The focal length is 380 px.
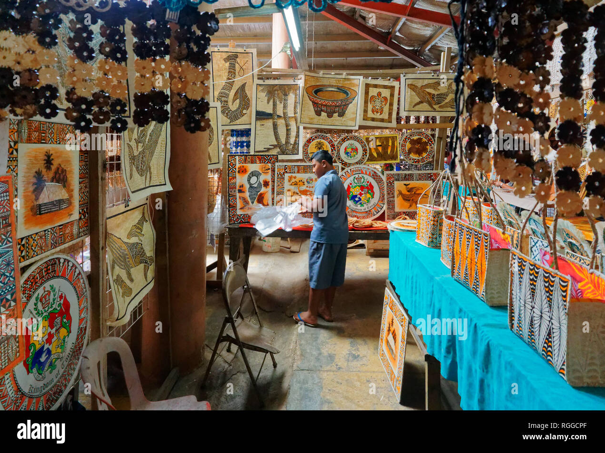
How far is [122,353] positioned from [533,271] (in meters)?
1.93

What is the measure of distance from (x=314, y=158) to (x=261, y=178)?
103 cm

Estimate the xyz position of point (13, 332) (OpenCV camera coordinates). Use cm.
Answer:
(-95, 35, 124)

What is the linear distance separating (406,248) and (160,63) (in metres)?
2.51

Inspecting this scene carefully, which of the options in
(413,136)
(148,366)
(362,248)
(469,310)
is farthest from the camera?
(362,248)

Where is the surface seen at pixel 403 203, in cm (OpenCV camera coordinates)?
(131, -30, 494)

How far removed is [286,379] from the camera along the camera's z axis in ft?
10.6

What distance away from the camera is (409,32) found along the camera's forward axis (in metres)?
6.35

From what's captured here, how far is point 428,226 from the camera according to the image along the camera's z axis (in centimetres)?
300

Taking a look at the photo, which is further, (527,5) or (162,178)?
(162,178)

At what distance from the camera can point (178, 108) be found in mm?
1137

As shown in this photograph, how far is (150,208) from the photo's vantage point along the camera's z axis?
8.81ft

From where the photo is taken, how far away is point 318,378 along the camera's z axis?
3073 millimetres

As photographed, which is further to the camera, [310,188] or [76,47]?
[310,188]

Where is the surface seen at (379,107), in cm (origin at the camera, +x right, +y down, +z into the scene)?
(88, -136, 433)

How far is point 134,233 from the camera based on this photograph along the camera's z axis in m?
2.32

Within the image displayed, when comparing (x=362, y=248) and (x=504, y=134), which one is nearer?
(x=504, y=134)

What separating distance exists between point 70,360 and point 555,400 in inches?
73.5

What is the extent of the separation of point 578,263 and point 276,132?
11.4ft

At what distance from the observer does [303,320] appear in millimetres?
4129

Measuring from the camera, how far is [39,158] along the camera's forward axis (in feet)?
4.64

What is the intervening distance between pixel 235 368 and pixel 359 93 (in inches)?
123

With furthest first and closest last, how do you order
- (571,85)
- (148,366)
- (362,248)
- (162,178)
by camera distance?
(362,248), (148,366), (162,178), (571,85)
